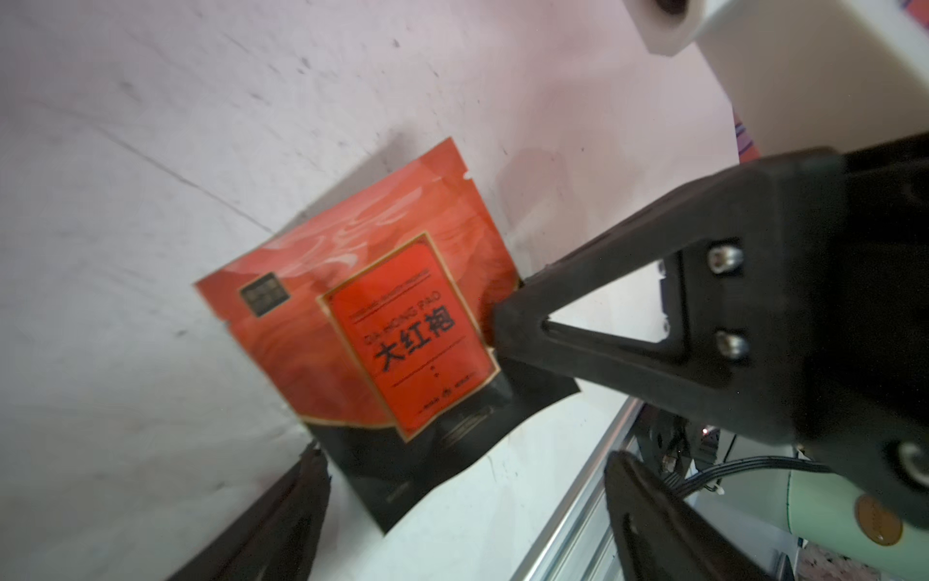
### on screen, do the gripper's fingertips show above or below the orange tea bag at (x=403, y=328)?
below

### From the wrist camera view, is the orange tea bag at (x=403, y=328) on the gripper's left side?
yep

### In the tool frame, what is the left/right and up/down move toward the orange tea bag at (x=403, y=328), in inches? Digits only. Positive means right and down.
(-0.8, -1.2)

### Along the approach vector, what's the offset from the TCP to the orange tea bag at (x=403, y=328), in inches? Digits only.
0.9

